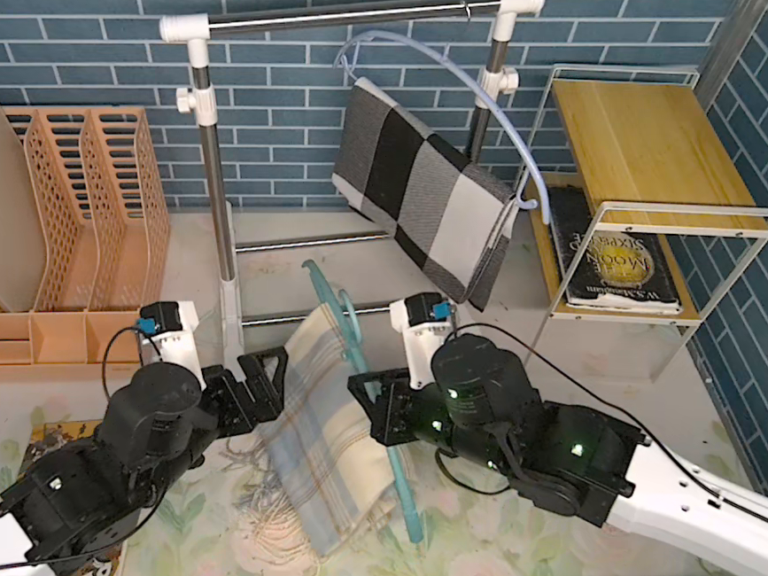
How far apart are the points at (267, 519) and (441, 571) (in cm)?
23.1
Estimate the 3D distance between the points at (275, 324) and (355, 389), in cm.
36.0
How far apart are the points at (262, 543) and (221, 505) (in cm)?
7.8
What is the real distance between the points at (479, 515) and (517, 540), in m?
0.055
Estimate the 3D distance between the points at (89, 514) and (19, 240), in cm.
65.3
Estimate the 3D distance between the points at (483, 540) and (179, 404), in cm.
54.5
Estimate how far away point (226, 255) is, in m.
1.016
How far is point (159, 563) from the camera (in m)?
0.835
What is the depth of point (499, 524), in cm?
87.0
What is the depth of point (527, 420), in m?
0.535
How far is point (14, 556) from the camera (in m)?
0.468
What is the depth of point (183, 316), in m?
0.633
